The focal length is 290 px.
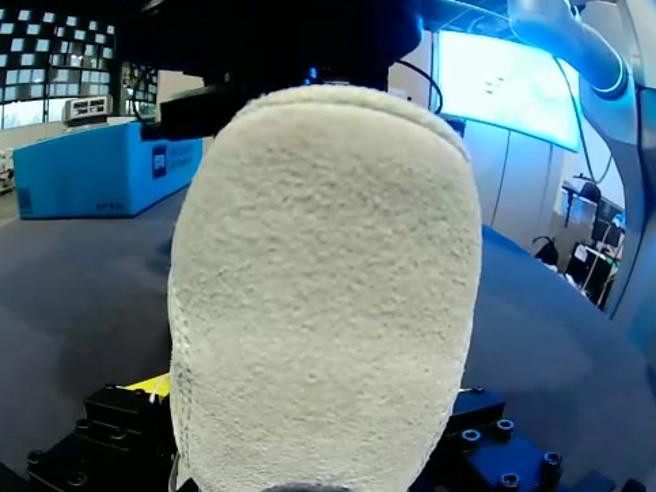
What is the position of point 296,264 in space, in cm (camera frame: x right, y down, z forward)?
(-0.4, 0.3, 4.1)

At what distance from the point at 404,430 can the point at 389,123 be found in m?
0.053

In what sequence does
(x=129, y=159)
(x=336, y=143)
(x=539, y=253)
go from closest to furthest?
(x=336, y=143) < (x=129, y=159) < (x=539, y=253)

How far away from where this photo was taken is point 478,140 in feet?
6.706

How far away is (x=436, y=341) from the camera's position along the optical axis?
0.045 meters

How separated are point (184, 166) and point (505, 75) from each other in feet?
6.560

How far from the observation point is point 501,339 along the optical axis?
18.8cm

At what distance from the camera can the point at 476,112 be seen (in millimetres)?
1614

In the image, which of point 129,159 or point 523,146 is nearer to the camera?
point 129,159

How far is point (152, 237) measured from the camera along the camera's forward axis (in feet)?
0.959

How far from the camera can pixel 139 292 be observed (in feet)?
0.612

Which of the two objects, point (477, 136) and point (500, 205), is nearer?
point (477, 136)

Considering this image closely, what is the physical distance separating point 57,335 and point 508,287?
41.6 centimetres

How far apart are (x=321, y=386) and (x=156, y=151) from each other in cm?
48.9

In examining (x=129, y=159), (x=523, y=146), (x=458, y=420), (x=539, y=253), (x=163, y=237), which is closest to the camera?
(x=458, y=420)

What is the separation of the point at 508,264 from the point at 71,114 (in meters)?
4.049

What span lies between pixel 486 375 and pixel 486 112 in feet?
6.513

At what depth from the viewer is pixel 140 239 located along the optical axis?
0.923 feet

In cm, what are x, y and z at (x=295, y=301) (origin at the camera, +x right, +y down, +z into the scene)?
(-0.5, 0.8, 4.1)

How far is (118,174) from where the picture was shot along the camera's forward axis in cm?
32.0

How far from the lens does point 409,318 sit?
1.72 inches

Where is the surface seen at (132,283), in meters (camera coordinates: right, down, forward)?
(-0.161, 0.029, 0.197)

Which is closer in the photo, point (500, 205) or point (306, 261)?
point (306, 261)
